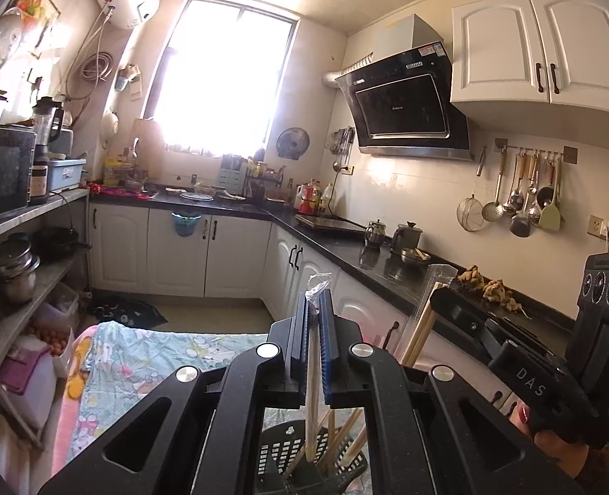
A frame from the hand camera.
For this image, determine the depth of point (326, 151).
a. 14.2ft b. 27.5ft c. 53.0ft d. 7.4ft

d. 7.4ft

How far from the camera would you say point (401, 127) is?
a. 4.2ft b. 9.1ft c. 19.6ft

a. 4.2ft

For point (292, 385) and point (101, 133), which is farther from the camera?
a. point (101, 133) b. point (292, 385)

a. point (101, 133)

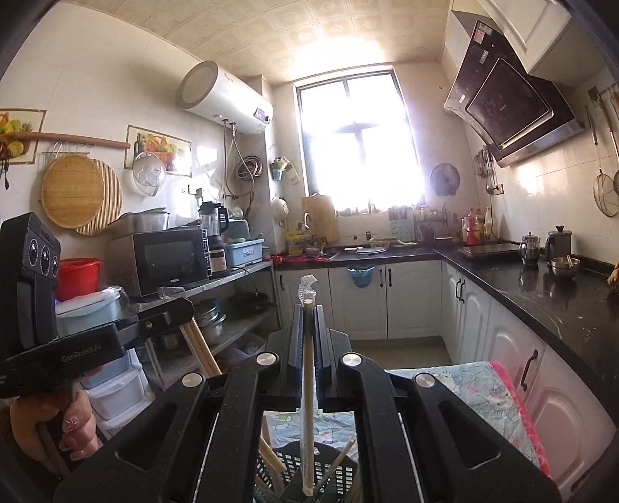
For this image, determine the depth of point (424, 146).
a. 10.1ft b. 3.7ft c. 16.7ft d. 6.1ft

d. 6.1ft

How far from the camera would you say point (393, 169) is?
a. 12.8ft b. 6.7ft

b. 6.7ft

For point (147, 275) and point (404, 351), which is farther from the camera?
a. point (404, 351) b. point (147, 275)

a. point (404, 351)

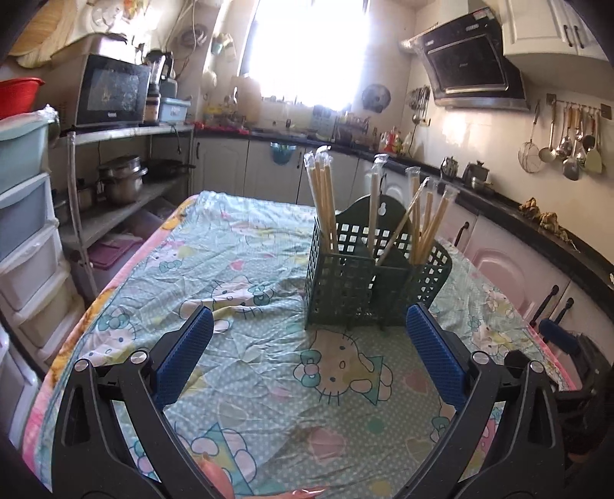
For this image, determine the depth of point (247, 96).
a. 3.0ft b. 5.9ft c. 23.1ft d. 11.7ft

b. 5.9ft

How far from the camera would you say point (418, 186) is?
a. 1.6ft b. 2.6ft c. 1.0ft d. 0.6ft

c. 1.0ft

For point (203, 326) and point (129, 157), which is farther from the camera?
a. point (203, 326) b. point (129, 157)

b. point (129, 157)

